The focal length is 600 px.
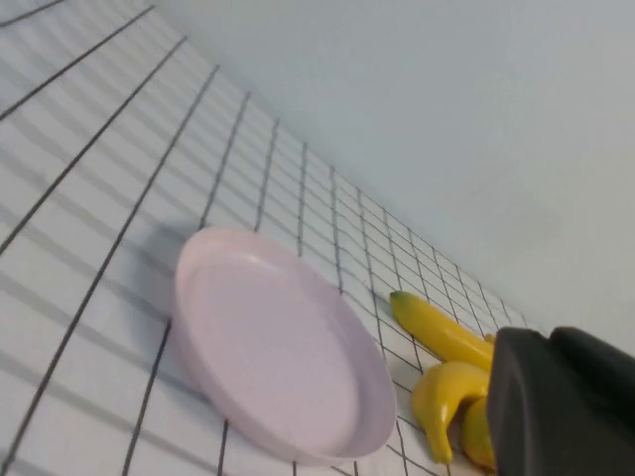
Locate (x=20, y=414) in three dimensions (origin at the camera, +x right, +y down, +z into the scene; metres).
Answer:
(-0.125, 0.072, 0.257)

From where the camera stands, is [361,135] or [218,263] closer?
[218,263]

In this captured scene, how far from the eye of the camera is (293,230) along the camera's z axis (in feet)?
1.847

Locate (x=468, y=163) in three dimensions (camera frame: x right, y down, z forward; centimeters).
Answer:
(20.2, -10.8, 78.5)

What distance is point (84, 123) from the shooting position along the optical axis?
440mm

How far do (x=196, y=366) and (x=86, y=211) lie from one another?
0.410ft

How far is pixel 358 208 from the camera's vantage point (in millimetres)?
738

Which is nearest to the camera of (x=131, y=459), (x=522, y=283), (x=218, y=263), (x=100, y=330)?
(x=131, y=459)

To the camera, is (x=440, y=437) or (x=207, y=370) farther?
(x=440, y=437)

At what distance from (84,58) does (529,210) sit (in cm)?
58.8

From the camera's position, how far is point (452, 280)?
793 millimetres

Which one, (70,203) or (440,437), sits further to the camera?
(440,437)

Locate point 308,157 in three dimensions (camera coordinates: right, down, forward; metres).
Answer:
(-0.007, -0.110, 0.742)

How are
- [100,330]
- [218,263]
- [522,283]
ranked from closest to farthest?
[100,330] → [218,263] → [522,283]

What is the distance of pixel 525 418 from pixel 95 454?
0.235 m

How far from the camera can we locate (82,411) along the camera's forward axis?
27.9cm

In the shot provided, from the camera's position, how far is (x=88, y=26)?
0.553 meters

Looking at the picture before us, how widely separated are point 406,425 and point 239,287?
16.3 centimetres

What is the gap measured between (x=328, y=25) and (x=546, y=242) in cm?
42.4

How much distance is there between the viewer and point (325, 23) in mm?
692

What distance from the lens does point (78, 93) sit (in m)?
0.461

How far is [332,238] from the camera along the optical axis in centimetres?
61.5

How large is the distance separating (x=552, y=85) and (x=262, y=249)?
0.458 metres
